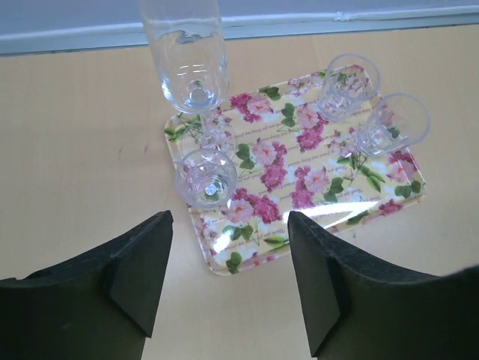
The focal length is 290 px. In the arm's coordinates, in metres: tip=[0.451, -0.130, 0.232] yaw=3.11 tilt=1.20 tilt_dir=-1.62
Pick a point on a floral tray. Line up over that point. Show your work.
Floral tray: at (298, 161)
Spot straight below the gripper: (228, 252)
Offset right in the image ≈ 0.089 m
Offset up in the image ≈ 0.115 m
Image right, in the arm's axes = (cos(yaw), sin(yaw)) = (cos(3.11), sin(3.11)) = (-1.000, 0.032)
Image up, in the arm's axes = (-sin(yaw), cos(yaw)) = (-0.032, -1.000)
Move = offset right · image right + offset up · image up = 0.089 · (-1.000, 0.032) + 0.115 · (-0.032, -1.000) = (-0.093, -0.112) m
Target = tip + move = (0.451, -0.130) + (-0.093, -0.112) = (0.358, -0.242) m
Length of the move = √((-0.093)² + (-0.112)²) = 0.146 m
Lined up before the move (within 0.02 m)? 0.146 ≥ 0.02, so no
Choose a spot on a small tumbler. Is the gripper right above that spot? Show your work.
Small tumbler: at (398, 124)
Spot straight below the gripper: (228, 252)
Offset right in the image ≈ 0.236 m
Offset up in the image ≈ 0.174 m
Image right, in the arm's axes = (cos(yaw), sin(yaw)) = (cos(3.11), sin(3.11)) = (-1.000, 0.032)
Image up, in the arm's axes = (-sin(yaw), cos(yaw)) = (-0.032, -1.000)
Move = offset right · image right + offset up · image up = 0.236 · (-1.000, 0.032) + 0.174 · (-0.032, -1.000) = (-0.242, -0.166) m
Target = tip + move = (0.451, -0.130) + (-0.242, -0.166) = (0.209, -0.296) m
Length of the move = √((-0.242)² + (-0.166)²) = 0.293 m
Lined up (within 0.02 m)? 0.293 ≥ 0.02, so no
